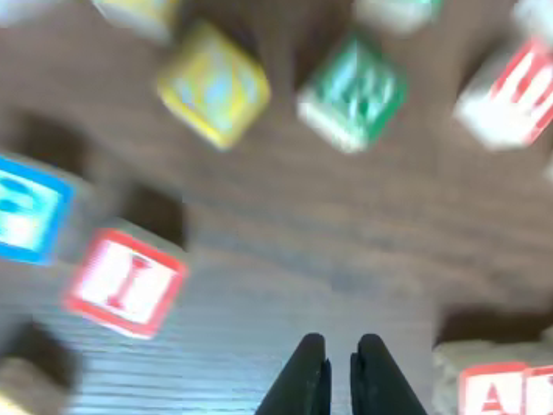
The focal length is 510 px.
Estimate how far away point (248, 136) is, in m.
0.216
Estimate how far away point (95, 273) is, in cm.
17.4
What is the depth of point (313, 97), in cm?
19.5
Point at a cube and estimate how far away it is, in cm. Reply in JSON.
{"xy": [354, 92], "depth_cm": 19.6}
